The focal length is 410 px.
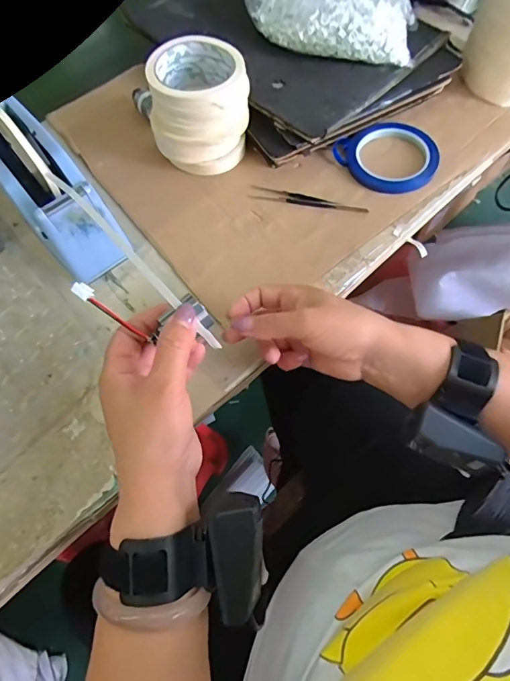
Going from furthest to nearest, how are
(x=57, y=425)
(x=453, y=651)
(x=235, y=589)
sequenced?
(x=57, y=425)
(x=235, y=589)
(x=453, y=651)

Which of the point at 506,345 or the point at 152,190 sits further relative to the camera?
the point at 506,345

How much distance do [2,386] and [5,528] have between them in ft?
0.406

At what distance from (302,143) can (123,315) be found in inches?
10.44

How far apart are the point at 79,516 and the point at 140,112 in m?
0.466

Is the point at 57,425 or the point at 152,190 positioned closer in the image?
the point at 57,425

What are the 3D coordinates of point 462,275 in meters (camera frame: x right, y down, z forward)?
(0.462, -0.144, 0.913)

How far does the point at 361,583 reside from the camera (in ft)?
1.049

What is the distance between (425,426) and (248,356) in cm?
16.8

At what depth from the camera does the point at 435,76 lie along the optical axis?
0.478 metres

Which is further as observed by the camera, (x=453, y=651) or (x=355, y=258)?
(x=355, y=258)

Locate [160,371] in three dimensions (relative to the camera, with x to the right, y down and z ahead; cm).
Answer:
(-5.7, 1.8, 24.9)

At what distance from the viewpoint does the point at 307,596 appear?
13.59 inches

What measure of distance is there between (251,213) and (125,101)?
23.9 centimetres

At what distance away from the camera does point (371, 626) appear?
263 millimetres

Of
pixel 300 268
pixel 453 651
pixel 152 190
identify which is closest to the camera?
pixel 453 651

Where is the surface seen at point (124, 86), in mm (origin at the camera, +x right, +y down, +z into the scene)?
(-168, -328, 530)

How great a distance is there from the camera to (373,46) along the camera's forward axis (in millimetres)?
452

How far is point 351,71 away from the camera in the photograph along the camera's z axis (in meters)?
0.468

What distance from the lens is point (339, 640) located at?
270mm

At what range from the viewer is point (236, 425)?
1094mm

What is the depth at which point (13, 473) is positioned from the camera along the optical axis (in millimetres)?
362

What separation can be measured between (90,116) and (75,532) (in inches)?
19.20
